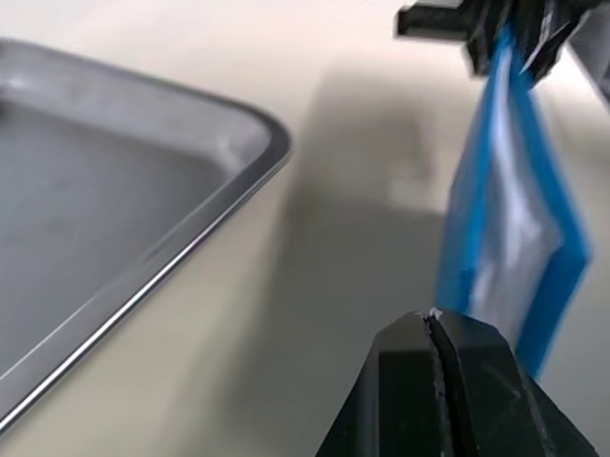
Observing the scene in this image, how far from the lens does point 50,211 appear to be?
26.3 cm

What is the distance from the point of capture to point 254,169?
0.265m

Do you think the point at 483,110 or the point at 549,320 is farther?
the point at 483,110

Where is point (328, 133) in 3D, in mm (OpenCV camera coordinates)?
(15, -55, 349)

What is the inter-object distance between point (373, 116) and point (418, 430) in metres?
0.328

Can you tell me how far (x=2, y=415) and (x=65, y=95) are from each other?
0.739 feet

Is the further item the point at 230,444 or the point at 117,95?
the point at 117,95

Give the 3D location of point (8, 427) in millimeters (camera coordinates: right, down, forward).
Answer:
(-75, 51, 156)

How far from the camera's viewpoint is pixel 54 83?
33.7 centimetres

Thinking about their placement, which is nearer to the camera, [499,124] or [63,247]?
[499,124]

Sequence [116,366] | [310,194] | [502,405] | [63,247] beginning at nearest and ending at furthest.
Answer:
[502,405], [116,366], [63,247], [310,194]

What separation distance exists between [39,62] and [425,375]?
12.65 inches

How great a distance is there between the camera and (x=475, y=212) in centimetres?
13.2

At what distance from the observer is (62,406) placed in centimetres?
17.5

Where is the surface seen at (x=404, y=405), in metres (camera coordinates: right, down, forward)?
(0.011, 0.020, 0.065)

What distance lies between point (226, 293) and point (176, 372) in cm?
4.1

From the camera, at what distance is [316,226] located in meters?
0.265

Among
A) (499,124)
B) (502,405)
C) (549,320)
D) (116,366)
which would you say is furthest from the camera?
(116,366)

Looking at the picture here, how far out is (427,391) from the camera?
0.218ft

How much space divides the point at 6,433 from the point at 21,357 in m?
0.030

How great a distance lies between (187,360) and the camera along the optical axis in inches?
7.60

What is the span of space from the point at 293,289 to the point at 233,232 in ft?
0.149

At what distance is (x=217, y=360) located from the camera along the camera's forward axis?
0.193 m
